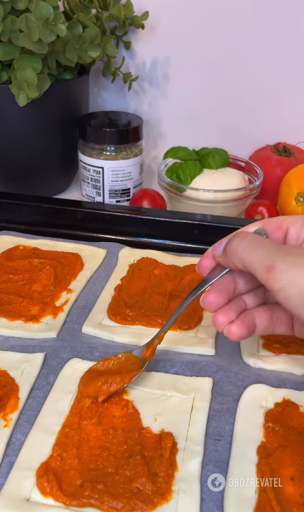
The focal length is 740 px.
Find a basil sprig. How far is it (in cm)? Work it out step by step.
Location: (193, 163)
Edges: (165, 172), (228, 153)
Size in the image = √((228 − 165)² + (172 − 153)²) = 66 px
Real size ≈ 5.8 cm
Distance from the camera = focal length × real size / size in the image = 740 × 5.8 / 66 = 65.0 cm
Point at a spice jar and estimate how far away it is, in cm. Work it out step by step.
Location: (110, 156)
Edges: (110, 203), (111, 111)
Size in the image = √((111 − 110)² + (203 − 111)²) = 92 px
Real size ≈ 8.2 cm
Distance from the camera = focal length × real size / size in the image = 740 × 8.2 / 92 = 66.0 cm
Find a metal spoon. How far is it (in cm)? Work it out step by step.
Location: (180, 309)
Edges: (133, 379), (257, 229)
Size in the image = √((257 − 133)² + (379 − 229)²) = 195 px
Real size ≈ 13.9 cm
Distance from the camera = focal length × real size / size in the image = 740 × 13.9 / 195 = 52.7 cm
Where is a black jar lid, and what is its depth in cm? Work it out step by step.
Location: (111, 128)
Edges: (79, 127), (142, 129)
Size in the image = √((142 − 79)² + (129 − 127)²) = 63 px
Real size ≈ 5.5 cm
Distance from the camera = focal length × real size / size in the image = 740 × 5.5 / 63 = 64.6 cm
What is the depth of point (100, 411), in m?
0.513
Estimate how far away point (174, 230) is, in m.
0.641
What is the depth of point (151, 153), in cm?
75.5
